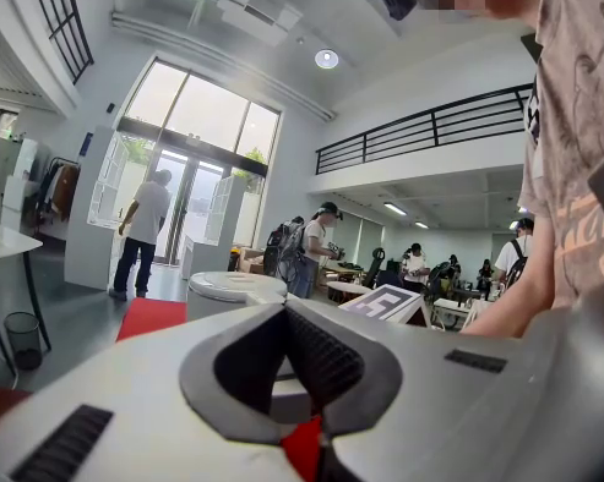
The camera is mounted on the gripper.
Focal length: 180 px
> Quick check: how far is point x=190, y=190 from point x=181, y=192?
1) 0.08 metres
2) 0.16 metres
2
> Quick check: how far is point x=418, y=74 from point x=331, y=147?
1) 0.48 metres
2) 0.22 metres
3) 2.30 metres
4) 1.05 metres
3
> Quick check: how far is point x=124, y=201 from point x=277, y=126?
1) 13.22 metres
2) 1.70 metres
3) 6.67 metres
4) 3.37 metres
4
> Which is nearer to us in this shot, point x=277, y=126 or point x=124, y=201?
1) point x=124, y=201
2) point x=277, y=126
1
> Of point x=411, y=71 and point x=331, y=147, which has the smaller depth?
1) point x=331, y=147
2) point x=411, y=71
2
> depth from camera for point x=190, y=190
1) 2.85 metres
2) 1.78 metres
1
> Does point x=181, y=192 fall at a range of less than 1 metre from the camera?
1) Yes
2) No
2
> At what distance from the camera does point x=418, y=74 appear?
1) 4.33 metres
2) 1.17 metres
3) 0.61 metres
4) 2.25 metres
4
